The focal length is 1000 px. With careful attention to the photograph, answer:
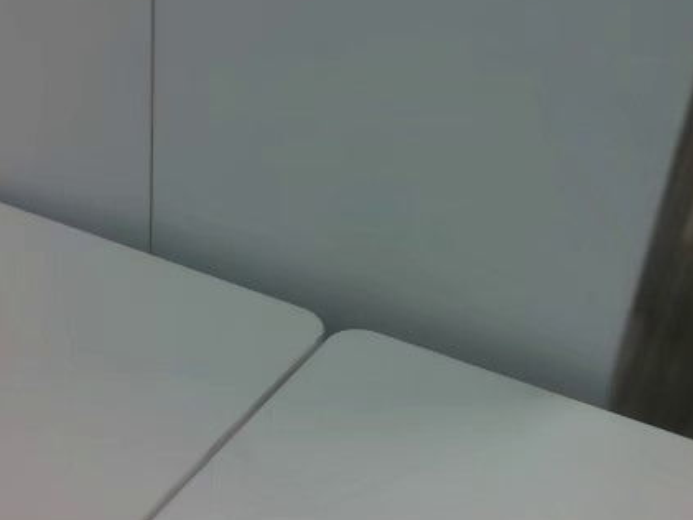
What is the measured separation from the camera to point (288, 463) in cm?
62.5

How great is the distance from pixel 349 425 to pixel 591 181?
23.0 centimetres

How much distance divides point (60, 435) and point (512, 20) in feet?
1.287

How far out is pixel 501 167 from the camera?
70.2 centimetres

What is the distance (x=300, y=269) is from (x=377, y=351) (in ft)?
0.353

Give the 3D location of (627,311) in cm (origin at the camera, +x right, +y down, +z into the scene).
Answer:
(19.6, 3.6, 71.3)

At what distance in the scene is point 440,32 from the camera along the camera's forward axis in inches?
26.68

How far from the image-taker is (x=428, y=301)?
773 millimetres

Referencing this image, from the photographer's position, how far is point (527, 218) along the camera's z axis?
0.710 meters

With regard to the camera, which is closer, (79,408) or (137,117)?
(79,408)

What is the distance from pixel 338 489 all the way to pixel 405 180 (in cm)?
23.9

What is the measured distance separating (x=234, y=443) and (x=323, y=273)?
0.667 ft

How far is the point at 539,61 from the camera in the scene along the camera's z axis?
0.660 metres

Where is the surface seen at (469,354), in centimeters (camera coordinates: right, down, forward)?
(9.5, 7.3, 77.7)

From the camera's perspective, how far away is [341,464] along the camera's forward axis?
630 millimetres

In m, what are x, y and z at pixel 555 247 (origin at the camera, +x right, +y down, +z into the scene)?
(0.146, -0.009, 0.712)

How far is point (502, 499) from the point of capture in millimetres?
618

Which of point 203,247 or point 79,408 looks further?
point 203,247

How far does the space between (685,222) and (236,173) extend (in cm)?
216.2

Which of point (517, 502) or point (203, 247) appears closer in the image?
point (517, 502)

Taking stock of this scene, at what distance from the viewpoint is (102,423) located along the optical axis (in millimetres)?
638
